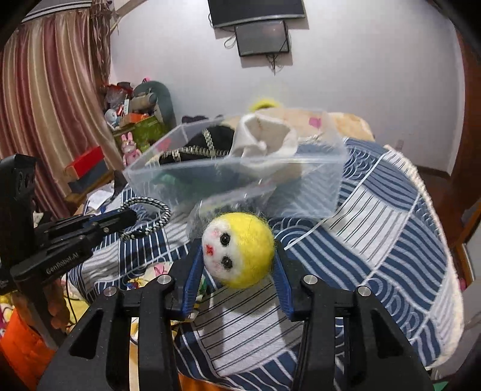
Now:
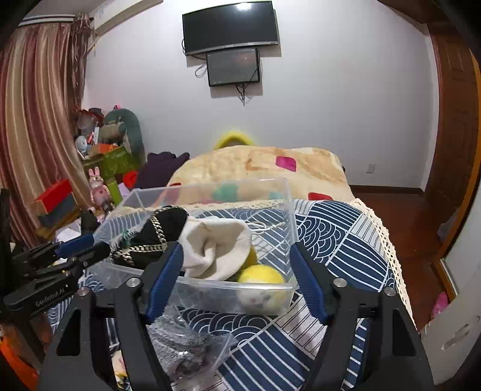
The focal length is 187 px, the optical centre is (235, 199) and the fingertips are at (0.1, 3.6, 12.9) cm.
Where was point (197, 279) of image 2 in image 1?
[253, 157]
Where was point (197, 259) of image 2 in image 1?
[253, 142]
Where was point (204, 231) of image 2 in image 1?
[257, 127]
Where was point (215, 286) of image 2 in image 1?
[268, 161]
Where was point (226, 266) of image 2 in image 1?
[277, 153]
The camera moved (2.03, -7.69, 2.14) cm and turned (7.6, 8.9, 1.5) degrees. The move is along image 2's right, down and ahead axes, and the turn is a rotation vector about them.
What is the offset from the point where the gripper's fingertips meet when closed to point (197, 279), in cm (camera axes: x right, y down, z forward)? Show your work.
Same point in image 1: (253, 157)
Lens distortion: small
Without the rotation = (253, 157) rotated by (-7.6, -8.9, -1.5) degrees = (223, 182)
Shift in y = 182 - 279 = -97 px
Pixels from centre = 182 - 199 = -17 px
Depth = (focal length * move down - pixels from centre * move ahead) / shift = (187 * (-7.69) - (-17) * 2.14) / (-97) = (-1438.03 - (-36.38)) / (-97) = -1401.65 / (-97) = 14.5 cm
Right of the camera: about -3.1 cm
Down from the camera: about 6.7 cm
Offset = (right, down, depth) - fingertips = (-3.1, 6.7, 14.5) - (0.1, 3.6, 12.9) = (-3.2, 3.1, 1.6) cm
Would the fingertips close on that exact spot? no
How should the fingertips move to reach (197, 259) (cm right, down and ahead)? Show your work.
Same point in image 1: (253, 142)
Lens distortion: small
Without the rotation = (253, 142) rotated by (-7.6, -8.9, -1.5) degrees = (223, 168)
Shift in y = 168 - 259 = -91 px
Pixels from centre = 168 - 199 = -31 px
Depth = (focal length * move down - pixels from centre * move ahead) / shift = (187 * (-7.69) - (-31) * 2.14) / (-91) = (-1438.03 - (-66.34)) / (-91) = -1371.69 / (-91) = 15.1 cm
Right of the camera: about -3.2 cm
Down from the camera: about 5.1 cm
Offset = (right, down, depth) - fingertips = (-3.2, 5.1, 15.1) - (0.1, 3.6, 12.9) = (-3.3, 1.5, 2.2) cm
Would the fingertips close on that exact spot? no
